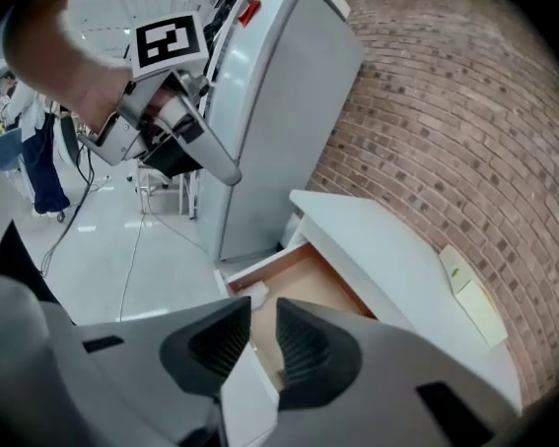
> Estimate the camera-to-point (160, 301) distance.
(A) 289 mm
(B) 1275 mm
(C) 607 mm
C
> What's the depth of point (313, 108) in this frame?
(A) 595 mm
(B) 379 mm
A
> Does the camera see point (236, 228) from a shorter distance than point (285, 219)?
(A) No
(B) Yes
B
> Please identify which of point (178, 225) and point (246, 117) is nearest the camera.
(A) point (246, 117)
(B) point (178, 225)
A
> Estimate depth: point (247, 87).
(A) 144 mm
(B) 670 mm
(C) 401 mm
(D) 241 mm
C
